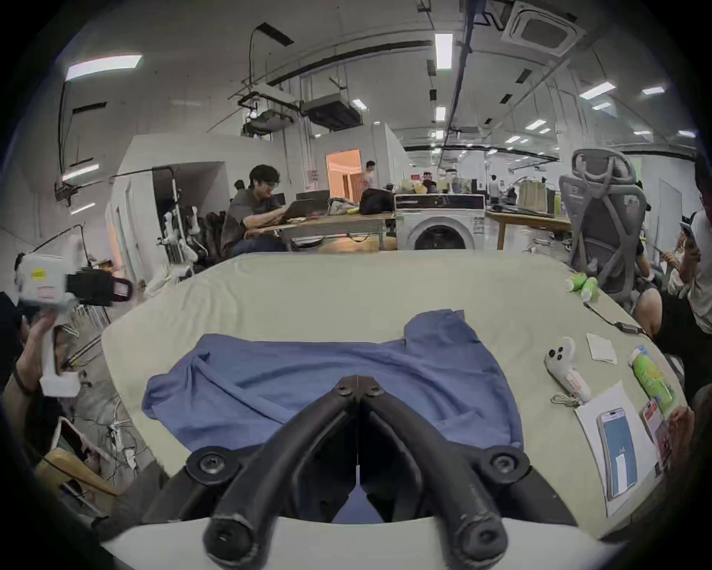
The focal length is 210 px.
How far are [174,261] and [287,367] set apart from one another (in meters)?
4.180

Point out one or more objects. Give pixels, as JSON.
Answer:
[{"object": "blue shirt", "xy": [330, 390]}]

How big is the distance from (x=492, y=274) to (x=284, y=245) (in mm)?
1499

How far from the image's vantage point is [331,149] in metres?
5.599

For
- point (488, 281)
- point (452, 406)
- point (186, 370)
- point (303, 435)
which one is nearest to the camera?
point (303, 435)

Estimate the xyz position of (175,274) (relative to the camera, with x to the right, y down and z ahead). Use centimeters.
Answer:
(-283.6, -17.7, 253.1)

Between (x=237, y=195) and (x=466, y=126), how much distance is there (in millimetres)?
8285

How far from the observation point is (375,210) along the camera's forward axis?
130.3 centimetres

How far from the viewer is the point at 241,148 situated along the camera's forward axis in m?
4.221

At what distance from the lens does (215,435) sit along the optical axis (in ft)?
0.679

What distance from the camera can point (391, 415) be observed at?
0.073m

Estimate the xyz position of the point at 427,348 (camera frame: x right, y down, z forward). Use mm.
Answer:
(129, 114, 356)

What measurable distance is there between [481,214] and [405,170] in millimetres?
6840

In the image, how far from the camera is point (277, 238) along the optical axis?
1.598 meters

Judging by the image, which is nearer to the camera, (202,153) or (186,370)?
(186,370)

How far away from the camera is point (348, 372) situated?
0.333 m

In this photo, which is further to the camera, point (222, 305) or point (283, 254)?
point (283, 254)

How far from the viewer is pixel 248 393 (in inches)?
11.36
